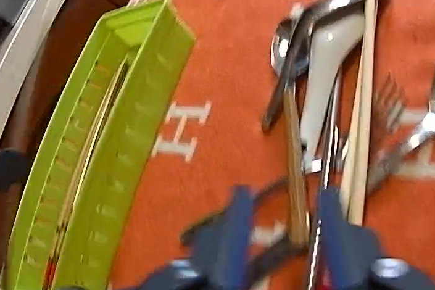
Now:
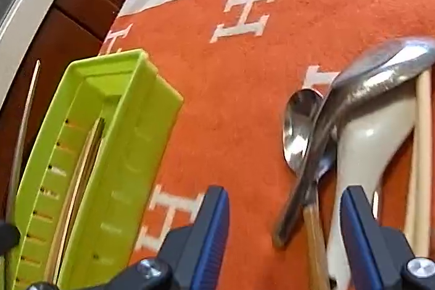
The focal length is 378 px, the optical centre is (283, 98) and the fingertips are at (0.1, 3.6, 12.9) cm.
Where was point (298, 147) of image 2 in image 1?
[281, 54]
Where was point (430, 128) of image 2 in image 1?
[374, 34]
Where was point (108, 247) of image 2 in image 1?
[129, 149]
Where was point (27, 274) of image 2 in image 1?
[52, 195]
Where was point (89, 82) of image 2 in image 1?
[117, 32]
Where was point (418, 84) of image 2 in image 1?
[365, 5]
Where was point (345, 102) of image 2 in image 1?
[313, 18]
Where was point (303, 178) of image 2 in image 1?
[283, 73]
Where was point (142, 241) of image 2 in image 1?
[158, 147]
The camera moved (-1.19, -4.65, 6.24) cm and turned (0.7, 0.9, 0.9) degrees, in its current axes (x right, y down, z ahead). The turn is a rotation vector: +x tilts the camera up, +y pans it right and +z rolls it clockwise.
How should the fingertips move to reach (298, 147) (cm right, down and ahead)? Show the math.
In image 1: (281, 54)
Lens distortion: small
With the camera's turn undone = (281, 54) rotated by (-0.7, -0.9, -0.9) degrees = (274, 59)
Shift in y = 59 - 147 = -88 px
Pixels from centre = 59 - 98 = -39 px
Depth = (focal length × move down - pixels from centre × move ahead) / shift = (378 × (-4.65) - (-39) × 6.24) / (-88) = (-1757.7 - (-243.36)) / (-88) = -1514.34 / (-88) = 17.2 cm
Right of the camera = (x - centre x) × depth / focal length = (298 - 283) × 17.2 / 378 = 0.7 cm
Down from the camera = (y - centre y) × depth / focal length = (147 - 98) × 17.2 / 378 = 2.2 cm
Offset = (right, down, depth) - fingertips = (0.7, 2.2, 17.2) - (0.1, 3.6, 12.9) = (0.6, -1.4, 4.3) cm
Between the fingers? no
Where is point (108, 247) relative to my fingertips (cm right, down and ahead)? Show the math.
In image 1: (129, 149)
Lens distortion: too large to triangulate
Depth ≈ 19.5 cm
Right of the camera ≈ -10.4 cm
Down from the camera ≈ 8.9 cm
Offset = (right, down, depth) - fingertips = (-10.4, 8.9, 19.5) - (0.1, 3.6, 12.9) = (-10.5, 5.3, 6.6) cm
Between the fingers? no
